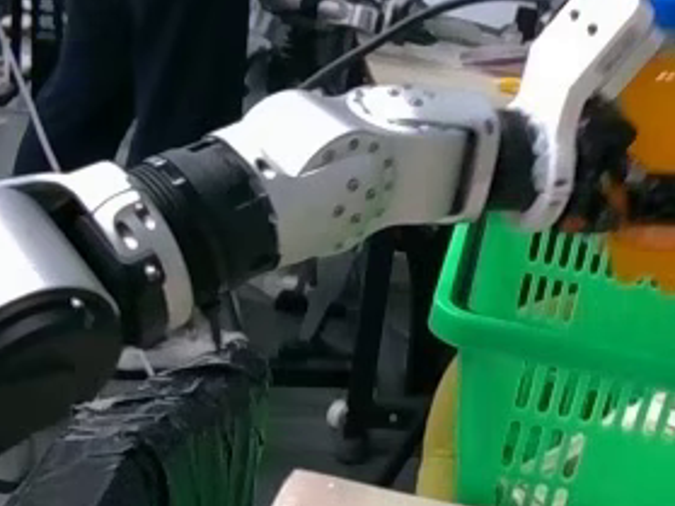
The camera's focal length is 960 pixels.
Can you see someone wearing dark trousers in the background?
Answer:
Yes, a person's legs in dark trousers are visible at the top left.
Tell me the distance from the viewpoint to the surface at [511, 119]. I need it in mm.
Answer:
430 millimeters
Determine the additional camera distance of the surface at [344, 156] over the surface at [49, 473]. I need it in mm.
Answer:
298 millimeters
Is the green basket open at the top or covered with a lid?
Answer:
The green basket is open at the top.
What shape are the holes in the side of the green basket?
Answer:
Narrow, elongated slots with rounded ends.
